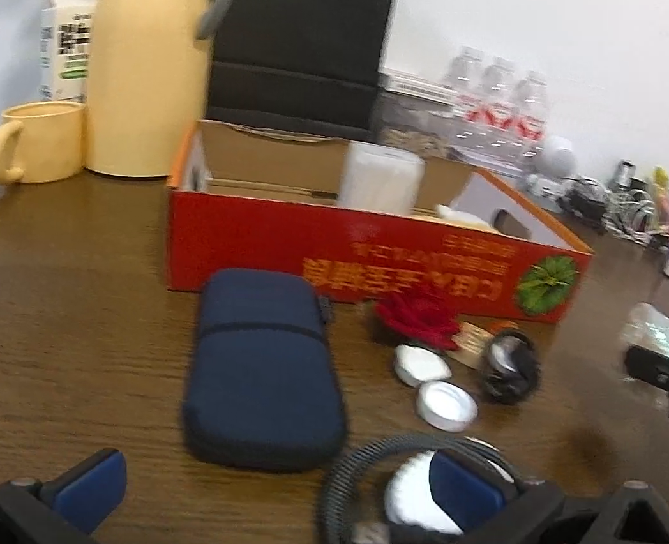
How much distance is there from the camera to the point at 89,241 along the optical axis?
0.341 m

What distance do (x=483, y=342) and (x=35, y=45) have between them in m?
0.758

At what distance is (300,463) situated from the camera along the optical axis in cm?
18.3

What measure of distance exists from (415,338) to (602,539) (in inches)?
8.45

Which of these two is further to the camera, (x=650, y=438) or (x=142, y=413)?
(x=650, y=438)

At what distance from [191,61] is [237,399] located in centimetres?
39.3

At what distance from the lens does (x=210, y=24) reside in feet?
1.404

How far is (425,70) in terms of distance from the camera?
28.40 inches

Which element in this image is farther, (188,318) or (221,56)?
(221,56)

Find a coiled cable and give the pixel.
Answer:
[346, 502]

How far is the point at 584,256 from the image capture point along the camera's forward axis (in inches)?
13.79

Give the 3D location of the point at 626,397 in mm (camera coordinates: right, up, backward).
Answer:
(230, -87, -311)

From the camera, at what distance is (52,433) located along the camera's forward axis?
0.586 ft

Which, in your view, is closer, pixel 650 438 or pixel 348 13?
pixel 650 438

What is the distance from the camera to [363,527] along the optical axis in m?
0.168

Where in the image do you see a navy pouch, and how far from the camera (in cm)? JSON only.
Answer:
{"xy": [260, 368], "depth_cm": 21.2}

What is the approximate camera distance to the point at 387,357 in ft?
0.936

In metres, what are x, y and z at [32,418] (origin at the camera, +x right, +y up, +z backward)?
(-0.140, -0.065, -0.182)

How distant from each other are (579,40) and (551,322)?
631mm
